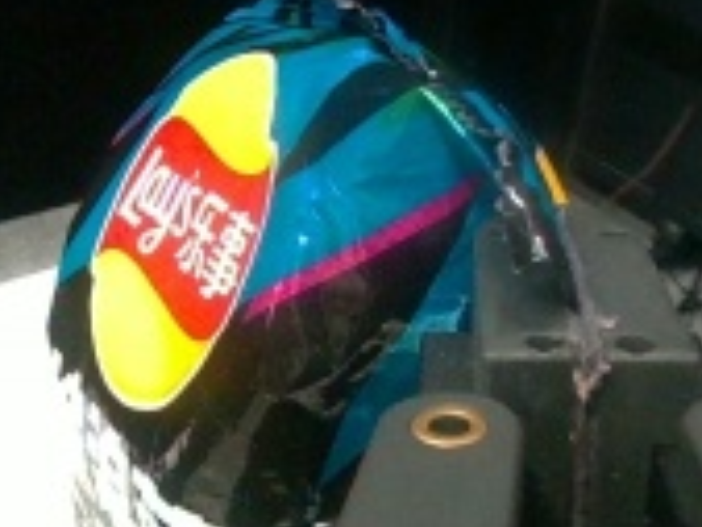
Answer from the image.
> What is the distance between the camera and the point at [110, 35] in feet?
Roughly 5 feet.
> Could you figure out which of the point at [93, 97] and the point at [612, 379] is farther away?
The point at [93, 97] sits farther back.
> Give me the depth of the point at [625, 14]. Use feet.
Around 5 feet.
